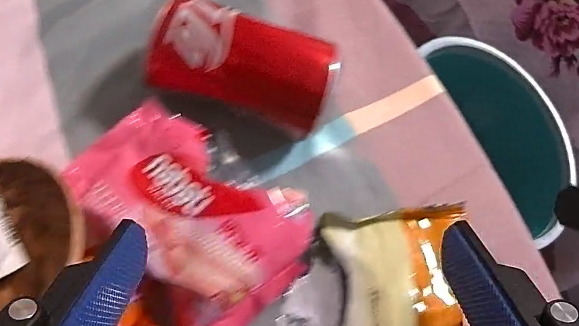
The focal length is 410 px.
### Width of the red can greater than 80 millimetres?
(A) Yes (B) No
B

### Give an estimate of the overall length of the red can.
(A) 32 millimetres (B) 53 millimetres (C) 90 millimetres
C

